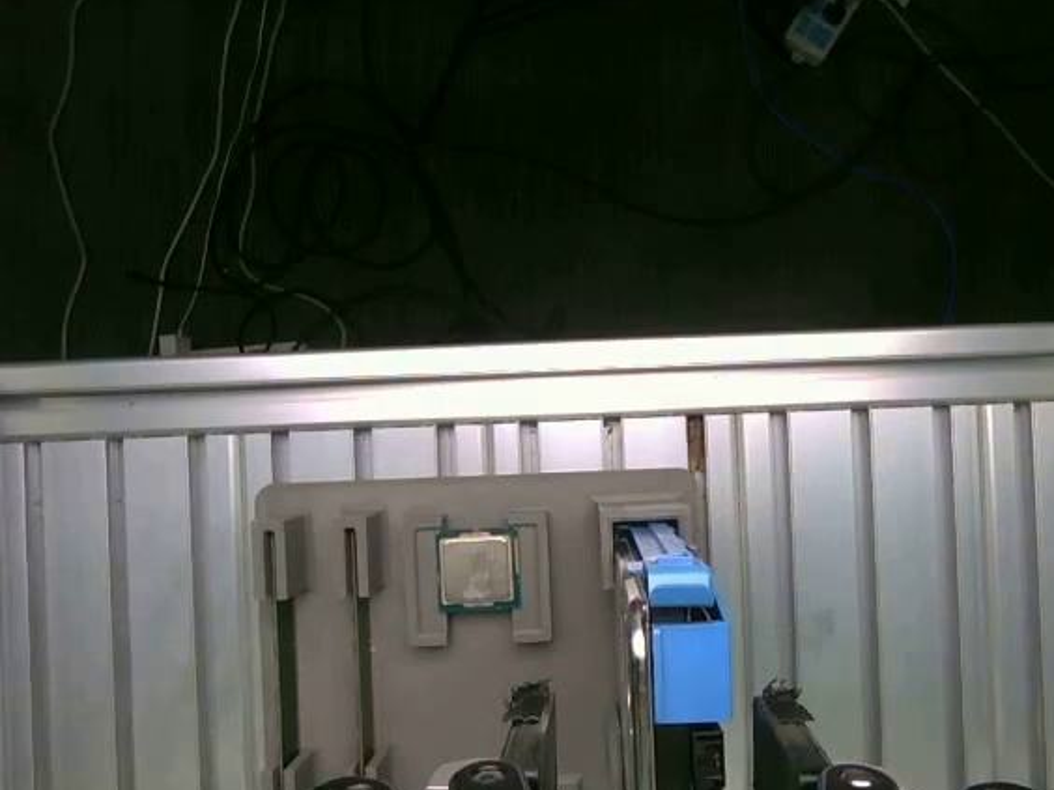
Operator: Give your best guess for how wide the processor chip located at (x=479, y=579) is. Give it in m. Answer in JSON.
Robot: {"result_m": 0.035}
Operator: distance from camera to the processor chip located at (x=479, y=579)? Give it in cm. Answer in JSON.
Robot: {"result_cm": 33.4}
